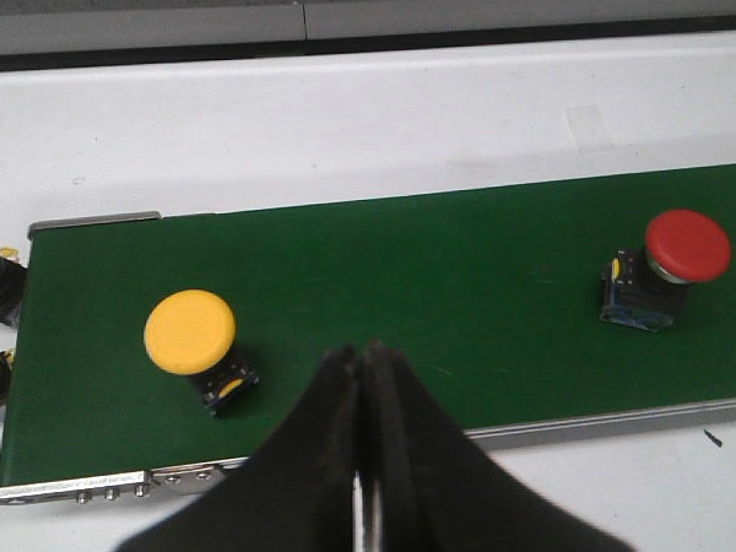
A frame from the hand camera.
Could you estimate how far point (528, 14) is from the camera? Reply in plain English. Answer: Point (528, 14) has a depth from the camera of 0.505 m.
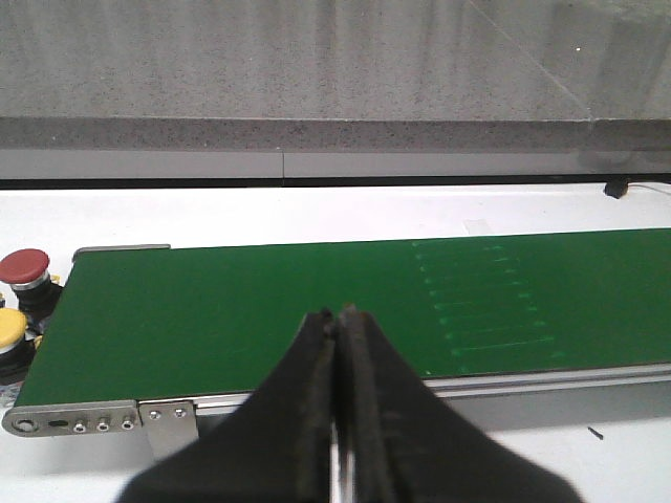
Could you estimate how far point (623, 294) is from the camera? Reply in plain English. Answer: Point (623, 294) has a depth from the camera of 0.417 m.
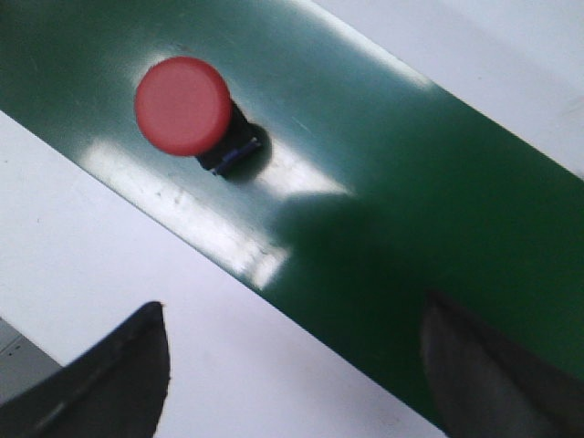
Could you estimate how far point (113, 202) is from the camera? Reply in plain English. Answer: Point (113, 202) has a depth from the camera of 0.328 m.
